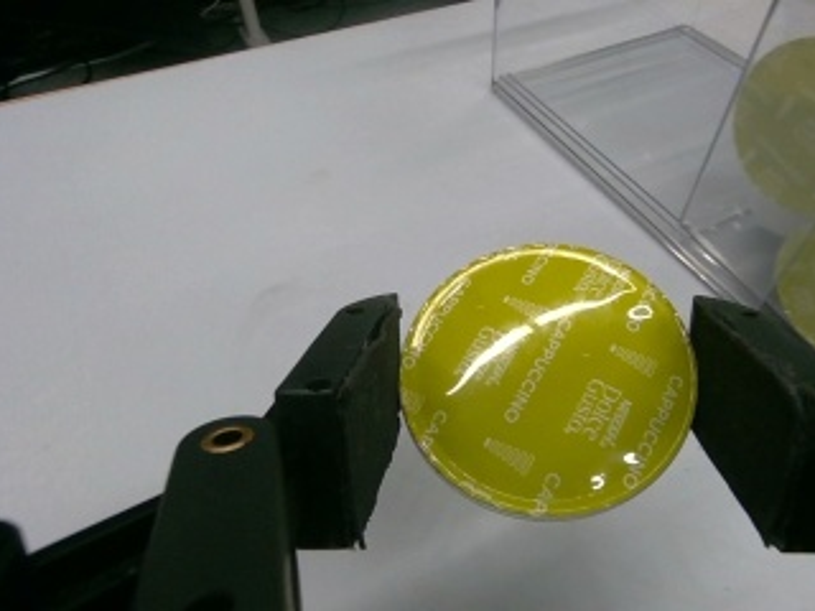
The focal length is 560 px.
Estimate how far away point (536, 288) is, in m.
0.103
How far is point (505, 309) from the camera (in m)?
0.101
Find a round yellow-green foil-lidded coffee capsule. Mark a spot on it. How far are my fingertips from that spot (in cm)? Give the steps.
Where the fingertips would meet: pixel (536, 342), depth ~ 11.4 cm
Round yellow-green foil-lidded coffee capsule: pixel (548, 380), depth ~ 9.5 cm
Forward = object depth - fingertip depth = 9.5 - 11.4 = -1.9 cm
Right of the fingertips ~ 0.1 cm
Down from the fingertips ~ 0.5 cm
Distance = sqrt(forward**2 + right**2 + down**2) = sqrt((-1.9)**2 + 0.1**2 + 0.5**2) = 2.0 cm
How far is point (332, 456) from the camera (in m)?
0.071
